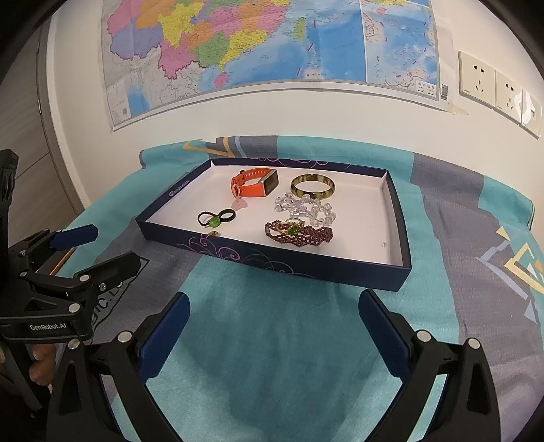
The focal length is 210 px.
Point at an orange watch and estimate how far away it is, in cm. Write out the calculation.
Position in the image: (269, 181)
Edge pixels: (231, 183), (278, 181)
Size in the image = sqrt((278 - 231)^2 + (183 - 181)^2) = 47 px
Real size ≈ 6.7 cm
Distance = focal length * real size / size in the image = 210 * 6.7 / 47 = 29.9 cm
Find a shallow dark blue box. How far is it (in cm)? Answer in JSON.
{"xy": [303, 263], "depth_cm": 16.2}
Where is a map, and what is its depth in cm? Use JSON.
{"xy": [150, 79], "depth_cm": 35.4}
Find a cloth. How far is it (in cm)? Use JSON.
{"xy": [274, 356], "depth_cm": 12.6}
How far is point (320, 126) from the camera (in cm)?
33.4
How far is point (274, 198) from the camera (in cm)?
27.3
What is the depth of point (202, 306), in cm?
16.2
